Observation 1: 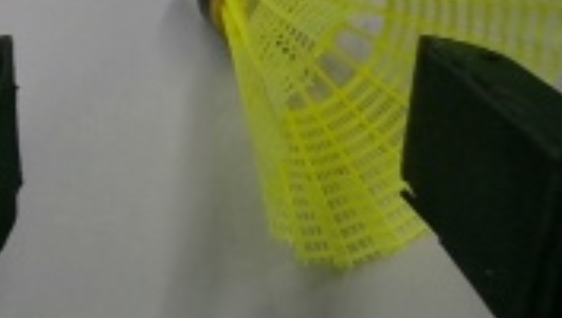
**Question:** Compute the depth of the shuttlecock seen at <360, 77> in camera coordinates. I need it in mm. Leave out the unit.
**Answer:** 159

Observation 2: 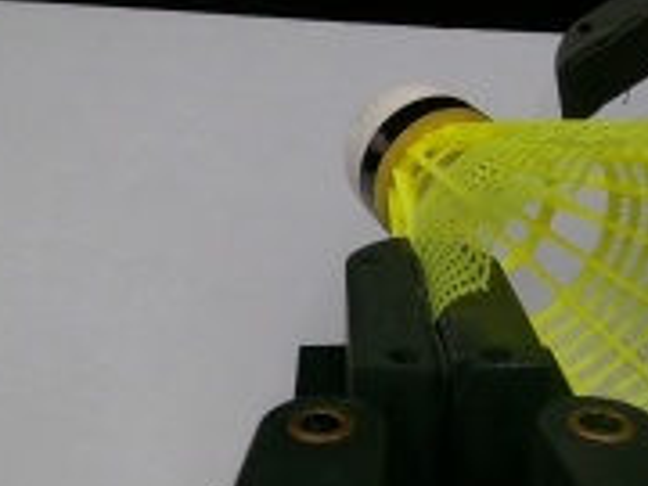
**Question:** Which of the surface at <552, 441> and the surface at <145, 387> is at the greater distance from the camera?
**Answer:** surface at <145, 387>

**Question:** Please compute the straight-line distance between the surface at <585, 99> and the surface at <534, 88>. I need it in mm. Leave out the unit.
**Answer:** 168

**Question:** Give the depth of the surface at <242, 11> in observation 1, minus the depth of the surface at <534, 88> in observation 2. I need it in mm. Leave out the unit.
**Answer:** -203

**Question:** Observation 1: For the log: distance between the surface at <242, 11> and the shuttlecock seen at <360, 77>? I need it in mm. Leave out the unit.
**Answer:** 33

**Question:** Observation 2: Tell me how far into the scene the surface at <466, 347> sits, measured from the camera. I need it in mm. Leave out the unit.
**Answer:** 82

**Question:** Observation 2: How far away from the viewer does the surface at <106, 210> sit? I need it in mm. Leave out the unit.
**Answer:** 322

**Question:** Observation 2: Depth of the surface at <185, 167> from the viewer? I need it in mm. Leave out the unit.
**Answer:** 336

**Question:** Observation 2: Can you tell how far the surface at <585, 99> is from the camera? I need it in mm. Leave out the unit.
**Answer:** 184

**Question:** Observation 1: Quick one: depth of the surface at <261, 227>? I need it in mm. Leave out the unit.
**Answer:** 149

